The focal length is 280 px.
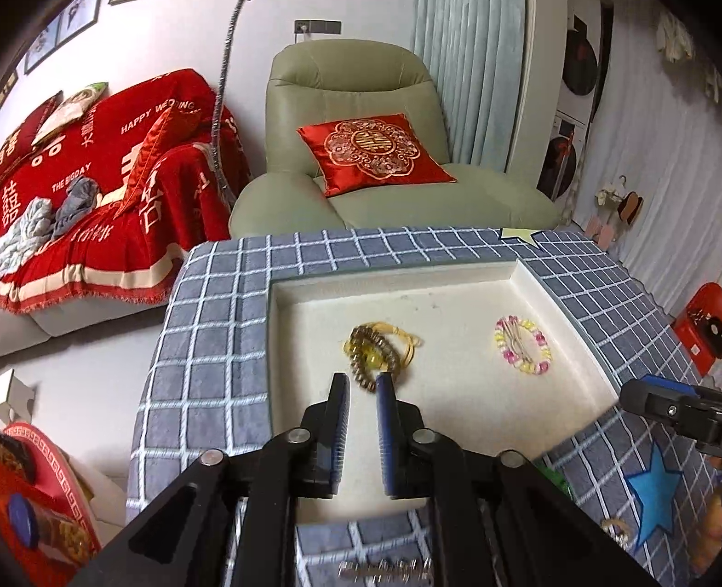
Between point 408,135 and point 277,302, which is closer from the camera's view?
point 277,302

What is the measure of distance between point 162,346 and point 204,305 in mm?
66

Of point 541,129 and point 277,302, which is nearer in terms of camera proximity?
point 277,302

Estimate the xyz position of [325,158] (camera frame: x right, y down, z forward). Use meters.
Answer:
(-0.112, -0.426, 0.819)

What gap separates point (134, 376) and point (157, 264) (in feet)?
1.557

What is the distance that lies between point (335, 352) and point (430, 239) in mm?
237

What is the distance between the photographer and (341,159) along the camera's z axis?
78.7 cm

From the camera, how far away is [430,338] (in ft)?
0.823

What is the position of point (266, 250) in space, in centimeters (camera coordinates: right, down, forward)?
(-12.4, -5.7, 35.6)

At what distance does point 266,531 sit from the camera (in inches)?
1.55

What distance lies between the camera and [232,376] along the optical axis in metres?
0.215

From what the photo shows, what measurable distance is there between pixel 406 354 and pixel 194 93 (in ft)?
4.683

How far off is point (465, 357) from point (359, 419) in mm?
109

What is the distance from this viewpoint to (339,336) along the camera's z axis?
250 millimetres

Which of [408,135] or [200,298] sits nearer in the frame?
[200,298]

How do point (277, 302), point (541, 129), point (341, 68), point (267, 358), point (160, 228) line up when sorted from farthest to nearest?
1. point (541, 129)
2. point (341, 68)
3. point (160, 228)
4. point (277, 302)
5. point (267, 358)

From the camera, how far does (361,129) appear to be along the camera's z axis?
0.841 m

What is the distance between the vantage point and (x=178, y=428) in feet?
0.557

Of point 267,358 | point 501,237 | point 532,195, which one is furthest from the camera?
point 532,195

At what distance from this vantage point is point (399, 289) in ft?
0.977

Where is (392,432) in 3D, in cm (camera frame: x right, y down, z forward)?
(0.9, 4.1, 7.6)

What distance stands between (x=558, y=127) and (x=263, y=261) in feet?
6.402

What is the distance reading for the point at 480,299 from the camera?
0.296 metres
